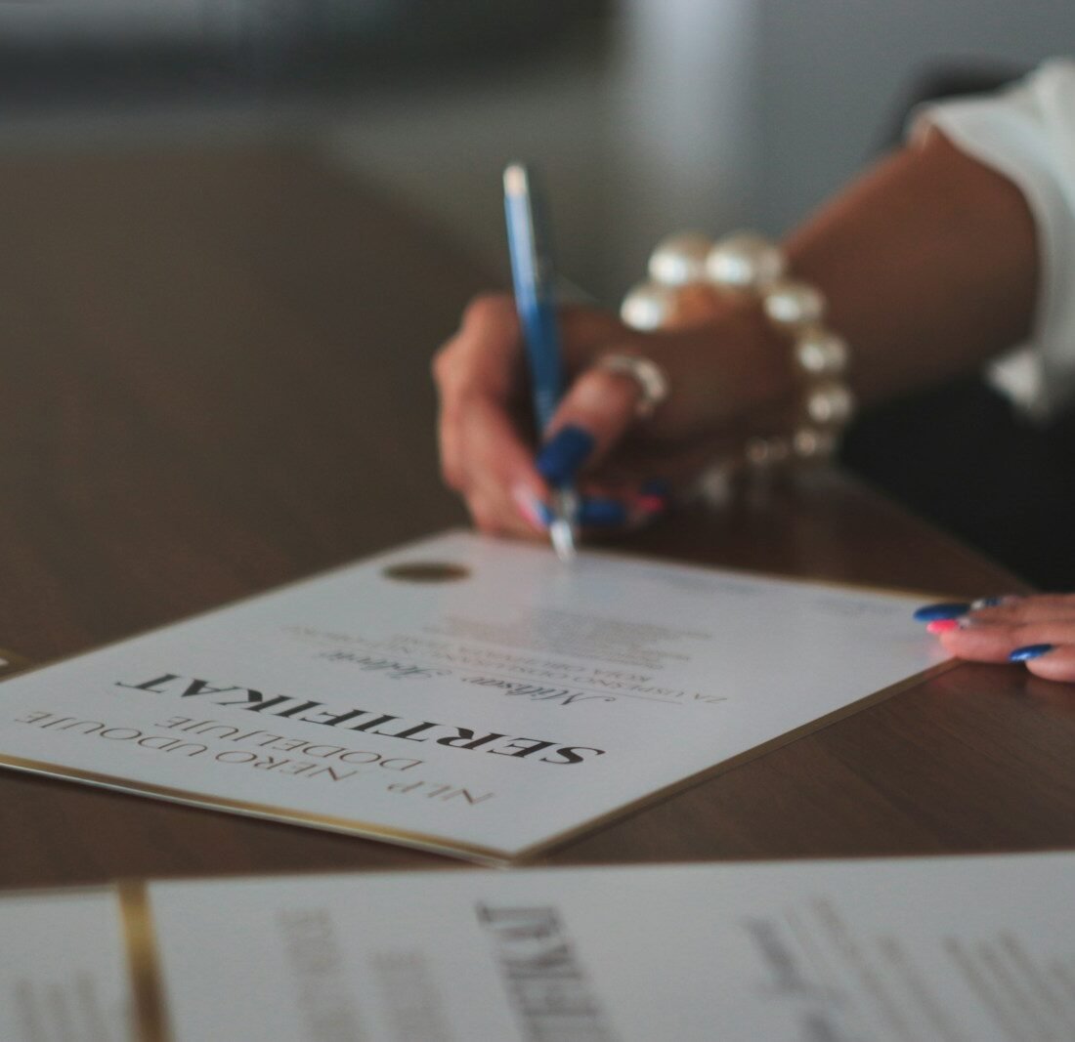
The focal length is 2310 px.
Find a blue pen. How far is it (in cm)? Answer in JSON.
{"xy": [539, 328], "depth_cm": 70.3}
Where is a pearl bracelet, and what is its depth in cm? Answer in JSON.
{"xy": [782, 312], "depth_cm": 75.4}
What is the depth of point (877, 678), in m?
0.573
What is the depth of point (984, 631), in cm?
58.0
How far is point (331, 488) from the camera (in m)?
0.706
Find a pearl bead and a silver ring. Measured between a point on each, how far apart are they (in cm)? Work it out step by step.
Pearl bead: pixel (744, 262), depth ≈ 76.3 cm
Silver ring: pixel (641, 377), depth ≈ 70.6 cm
Gap across the image ≈ 5.5 cm
Depth gap = 76.3 − 70.6 = 5.7 cm
Total distance = √(gap across the image² + depth gap²) = √(5.5² + 5.7²) = 7.9 cm
